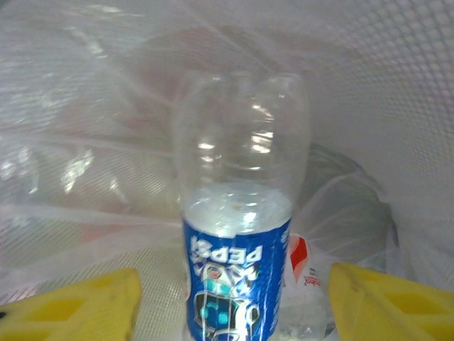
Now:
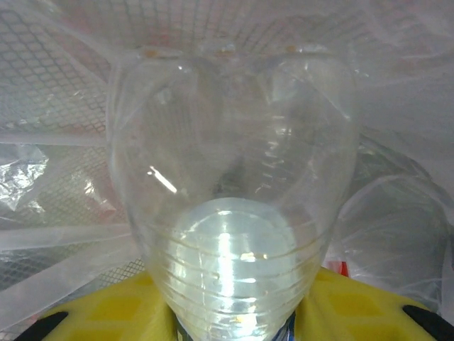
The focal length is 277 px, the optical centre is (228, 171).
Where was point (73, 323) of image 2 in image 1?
on the gripper
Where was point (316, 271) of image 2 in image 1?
on the gripper
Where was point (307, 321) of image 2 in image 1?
on the gripper
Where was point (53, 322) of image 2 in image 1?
on the gripper
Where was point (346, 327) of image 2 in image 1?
on the gripper
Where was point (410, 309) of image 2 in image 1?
on the gripper
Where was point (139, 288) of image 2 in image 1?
on the gripper
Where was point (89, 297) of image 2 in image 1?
on the gripper
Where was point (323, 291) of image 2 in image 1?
on the gripper
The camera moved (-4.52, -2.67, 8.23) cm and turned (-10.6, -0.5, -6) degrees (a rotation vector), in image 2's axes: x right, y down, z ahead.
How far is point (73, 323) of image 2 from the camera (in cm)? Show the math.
In image 1: it moves with the camera, so can't triangulate
Depth by eye: about 6.0 cm
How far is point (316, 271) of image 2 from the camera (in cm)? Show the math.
In image 1: it moves with the camera, so can't triangulate
Depth by eye: about 8.1 cm
